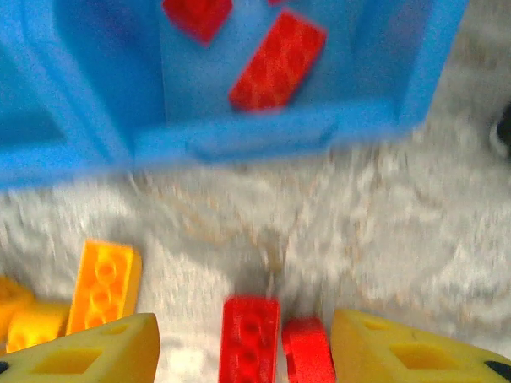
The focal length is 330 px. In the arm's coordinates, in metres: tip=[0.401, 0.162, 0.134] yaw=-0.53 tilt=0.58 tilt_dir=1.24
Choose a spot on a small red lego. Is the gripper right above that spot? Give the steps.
Small red lego: at (251, 316)
Where the gripper would land: (268, 282)
Error right in the image ≈ -0.009 m
Error up in the image ≈ -0.017 m
Image right, in the arm's axes = (cos(yaw), sin(yaw)) = (cos(-0.53), sin(-0.53)) = (0.863, -0.506)
Image up, in the arm's axes = (-sin(yaw), cos(yaw)) = (0.506, 0.863)
Move = error right × image right + error up × image up = -0.009 × (0.863, -0.506) + (-0.017) × (0.506, 0.863) = (-0.016, -0.010) m
Target = tip + move = (0.401, 0.162) + (-0.016, -0.010) = (0.385, 0.152) m
Distance to move = √((-0.016)² + (-0.010)²) = 0.019 m
Lined up (within 0.02 m)? 0.019 < 0.02, so yes
